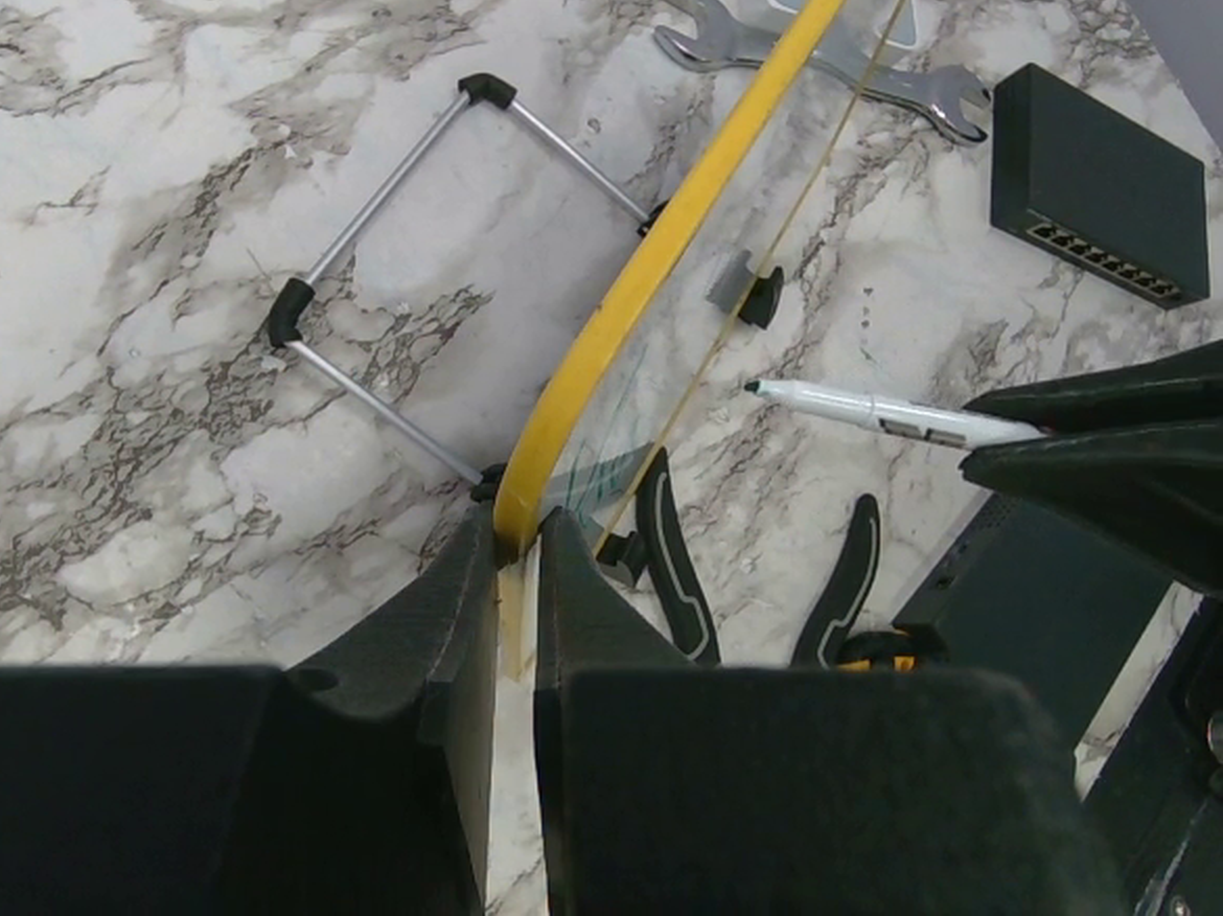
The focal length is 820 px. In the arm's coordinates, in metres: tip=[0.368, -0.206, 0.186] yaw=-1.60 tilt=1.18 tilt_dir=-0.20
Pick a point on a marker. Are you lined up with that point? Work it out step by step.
Marker: at (885, 415)
Going straight down, the gripper lands at: (372, 590)
Offset right in the picture ≈ 0.101 m
Offset up in the picture ≈ 0.036 m
Picture right, in the arm's axes = (cos(yaw), sin(yaw)) = (cos(-1.60), sin(-1.60)) = (-0.029, -1.000)
Picture up, in the arm's axes = (-sin(yaw), cos(yaw)) = (1.000, -0.029)
Move = offset right × picture right + offset up × picture up = 0.101 × (-0.029, -1.000) + 0.036 × (1.000, -0.029) = (0.033, -0.102) m
New position = tip + move = (0.368, -0.206) + (0.033, -0.102) = (0.401, -0.308) m
Length of the move = √(0.033² + (-0.102)²) = 0.107 m
Lined up (within 0.02 m)? 0.107 ≥ 0.02, so no
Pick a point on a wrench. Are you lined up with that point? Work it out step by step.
Wrench: at (728, 42)
Going straight down, the gripper lands at: (372, 590)
Offset right in the picture ≈ 0.159 m
Offset up in the picture ≈ 0.275 m
Picture right, in the arm's axes = (cos(yaw), sin(yaw)) = (cos(-1.60), sin(-1.60)) = (-0.029, -1.000)
Picture up, in the arm's axes = (-sin(yaw), cos(yaw)) = (1.000, -0.029)
Move = offset right × picture right + offset up × picture up = 0.159 × (-0.029, -1.000) + 0.275 × (1.000, -0.029) = (0.270, -0.167) m
New position = tip + move = (0.368, -0.206) + (0.270, -0.167) = (0.638, -0.373) m
Length of the move = √(0.270² + (-0.167)²) = 0.317 m
Lined up (within 0.02 m)? 0.317 ≥ 0.02, so no
